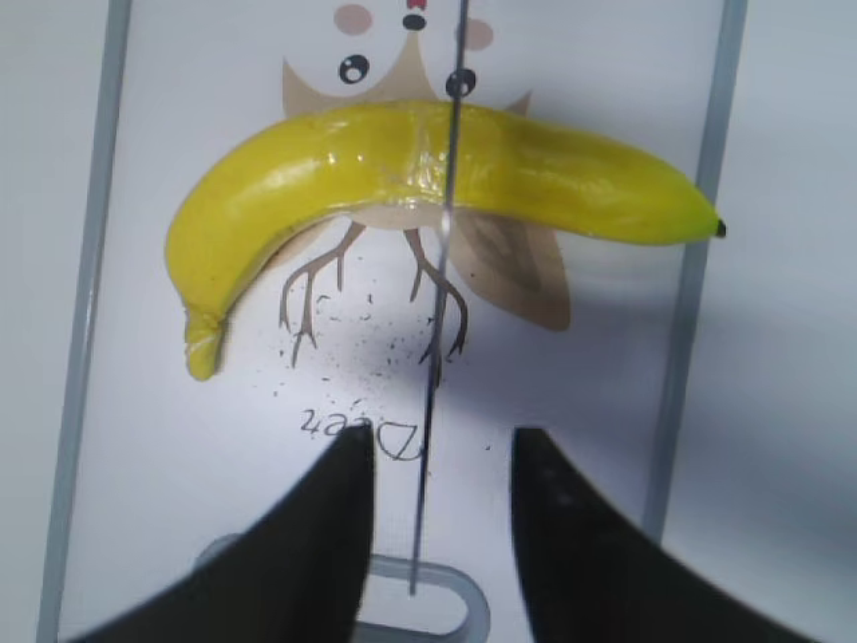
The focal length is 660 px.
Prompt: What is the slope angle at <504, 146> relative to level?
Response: Roughly 8 deg

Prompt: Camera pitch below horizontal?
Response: Roughly 84 deg

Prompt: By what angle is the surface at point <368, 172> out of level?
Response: Roughly 19 deg

